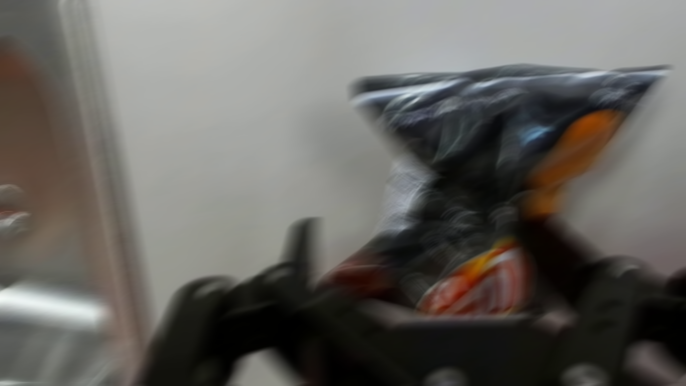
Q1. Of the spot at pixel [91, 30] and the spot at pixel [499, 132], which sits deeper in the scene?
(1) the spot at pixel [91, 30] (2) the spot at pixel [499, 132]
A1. 1

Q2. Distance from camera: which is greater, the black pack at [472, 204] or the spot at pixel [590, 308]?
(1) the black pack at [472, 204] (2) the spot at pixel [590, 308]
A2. 1

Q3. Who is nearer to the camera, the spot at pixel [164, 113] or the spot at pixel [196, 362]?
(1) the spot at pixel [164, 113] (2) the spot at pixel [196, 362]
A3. 2

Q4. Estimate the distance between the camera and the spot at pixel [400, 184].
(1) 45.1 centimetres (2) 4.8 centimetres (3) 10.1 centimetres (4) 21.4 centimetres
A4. 4

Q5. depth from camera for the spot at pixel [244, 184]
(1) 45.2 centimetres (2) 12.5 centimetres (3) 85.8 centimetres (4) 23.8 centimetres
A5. 4

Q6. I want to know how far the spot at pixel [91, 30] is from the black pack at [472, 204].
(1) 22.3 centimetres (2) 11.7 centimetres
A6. 1

